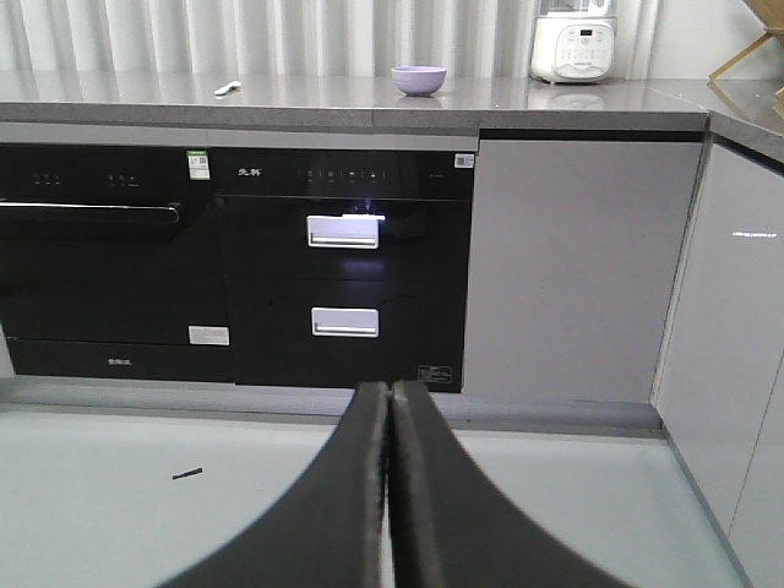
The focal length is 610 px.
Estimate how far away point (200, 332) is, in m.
1.53
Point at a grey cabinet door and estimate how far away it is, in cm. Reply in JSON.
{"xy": [577, 257], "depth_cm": 138.0}
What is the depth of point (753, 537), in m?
1.02
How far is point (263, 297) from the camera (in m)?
1.47
